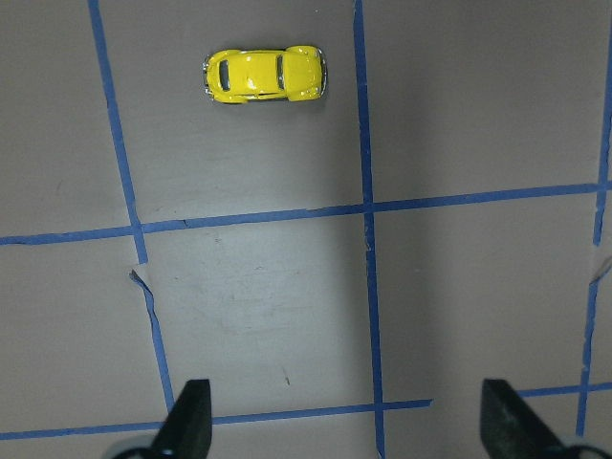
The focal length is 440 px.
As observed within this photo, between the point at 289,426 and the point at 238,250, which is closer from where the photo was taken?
the point at 238,250

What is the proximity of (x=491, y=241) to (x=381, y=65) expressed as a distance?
0.709 feet

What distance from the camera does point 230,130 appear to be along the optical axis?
0.44 meters

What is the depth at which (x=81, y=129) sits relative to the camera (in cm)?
43.6

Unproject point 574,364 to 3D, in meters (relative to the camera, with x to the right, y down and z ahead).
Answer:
(0.308, 0.155, 0.512)

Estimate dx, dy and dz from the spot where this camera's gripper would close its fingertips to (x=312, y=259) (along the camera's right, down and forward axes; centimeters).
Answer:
(-0.9, -2.7, 31.5)

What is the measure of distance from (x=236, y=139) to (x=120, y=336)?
256mm

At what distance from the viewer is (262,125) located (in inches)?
17.27

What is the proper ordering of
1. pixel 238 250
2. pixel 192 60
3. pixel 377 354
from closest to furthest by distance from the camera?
pixel 192 60
pixel 238 250
pixel 377 354

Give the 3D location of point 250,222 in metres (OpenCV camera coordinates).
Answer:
(-0.061, -0.009, 0.463)

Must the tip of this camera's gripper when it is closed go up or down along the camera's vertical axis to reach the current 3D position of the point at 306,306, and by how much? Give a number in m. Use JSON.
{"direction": "down", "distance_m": 0.026}

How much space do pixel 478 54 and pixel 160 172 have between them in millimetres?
332

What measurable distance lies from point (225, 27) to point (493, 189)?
1.018ft

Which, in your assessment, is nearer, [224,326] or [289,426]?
[224,326]

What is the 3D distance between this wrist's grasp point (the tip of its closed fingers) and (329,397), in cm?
38.5

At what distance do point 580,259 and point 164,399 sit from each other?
492 mm

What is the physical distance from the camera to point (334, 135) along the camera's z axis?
17.38 inches

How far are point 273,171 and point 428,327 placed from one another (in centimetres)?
24.4

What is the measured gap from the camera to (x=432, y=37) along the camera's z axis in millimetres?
419

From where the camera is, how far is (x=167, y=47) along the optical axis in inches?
16.47

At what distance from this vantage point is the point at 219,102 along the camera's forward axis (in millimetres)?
433

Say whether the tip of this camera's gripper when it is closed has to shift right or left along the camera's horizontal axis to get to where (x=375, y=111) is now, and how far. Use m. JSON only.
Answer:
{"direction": "right", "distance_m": 0.053}

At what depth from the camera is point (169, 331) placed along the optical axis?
0.49m

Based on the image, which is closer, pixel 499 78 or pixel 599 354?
pixel 499 78

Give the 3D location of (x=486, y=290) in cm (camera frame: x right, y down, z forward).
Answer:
(19.5, 6.5, 48.7)

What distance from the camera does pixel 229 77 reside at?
0.40 metres

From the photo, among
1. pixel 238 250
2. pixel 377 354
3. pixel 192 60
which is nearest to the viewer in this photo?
pixel 192 60
